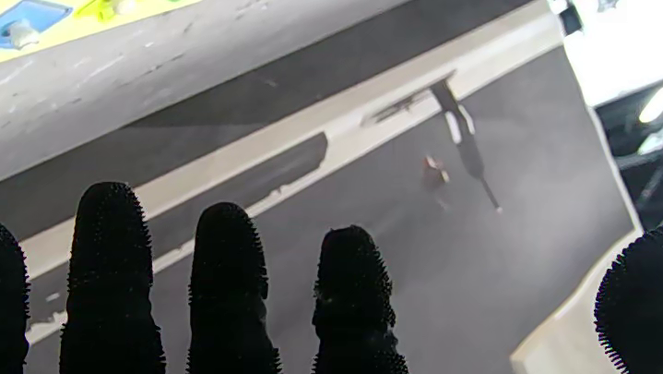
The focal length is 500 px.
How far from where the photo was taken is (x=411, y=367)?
2.543ft

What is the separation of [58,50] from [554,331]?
38.23 inches

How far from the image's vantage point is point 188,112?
0.619 m

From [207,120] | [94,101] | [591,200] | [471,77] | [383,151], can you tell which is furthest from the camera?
[591,200]

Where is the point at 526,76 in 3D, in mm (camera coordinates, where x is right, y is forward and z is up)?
(371, 1082, 213)

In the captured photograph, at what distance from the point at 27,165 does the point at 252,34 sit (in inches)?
10.77

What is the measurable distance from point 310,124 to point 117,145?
28.3 cm

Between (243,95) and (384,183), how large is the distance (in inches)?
10.33

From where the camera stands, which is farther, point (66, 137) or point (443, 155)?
point (443, 155)

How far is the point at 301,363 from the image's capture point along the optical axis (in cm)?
66.1

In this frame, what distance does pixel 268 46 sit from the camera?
62.1 centimetres

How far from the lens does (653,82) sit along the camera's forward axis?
4877 millimetres

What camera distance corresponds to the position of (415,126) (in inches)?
34.04

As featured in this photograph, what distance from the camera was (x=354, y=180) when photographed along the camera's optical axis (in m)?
0.769

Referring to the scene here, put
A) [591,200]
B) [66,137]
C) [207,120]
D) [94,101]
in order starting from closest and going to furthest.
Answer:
[94,101]
[66,137]
[207,120]
[591,200]

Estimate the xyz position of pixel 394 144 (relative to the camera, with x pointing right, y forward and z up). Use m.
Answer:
(0.093, 0.829, 0.065)

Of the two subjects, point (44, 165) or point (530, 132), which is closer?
point (44, 165)

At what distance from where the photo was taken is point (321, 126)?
745 mm

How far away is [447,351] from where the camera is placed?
2.703 feet

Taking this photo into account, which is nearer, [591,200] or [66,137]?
[66,137]

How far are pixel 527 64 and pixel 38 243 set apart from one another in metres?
0.960

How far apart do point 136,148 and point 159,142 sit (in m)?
0.031

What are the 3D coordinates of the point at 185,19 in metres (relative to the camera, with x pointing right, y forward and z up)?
(-0.111, 0.378, 0.128)
